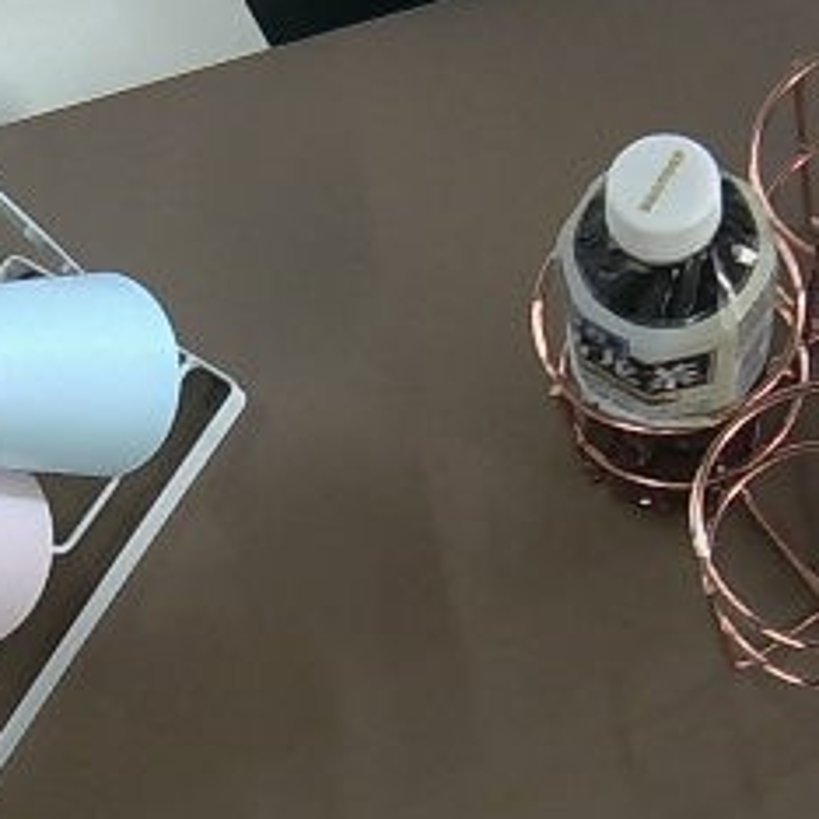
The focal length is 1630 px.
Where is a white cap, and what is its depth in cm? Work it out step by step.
Pixel: (663, 187)
Opposite edges: (663, 134), (663, 264)
Apparent size = 264 − 134 = 130 px
True size ≈ 3.7 cm
Distance from the camera = focal length × true size / apparent size = 1630 × 3.7 / 130 = 46.4 cm
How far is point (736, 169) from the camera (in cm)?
67.1
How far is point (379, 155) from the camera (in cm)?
71.7
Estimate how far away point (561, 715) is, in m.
0.624
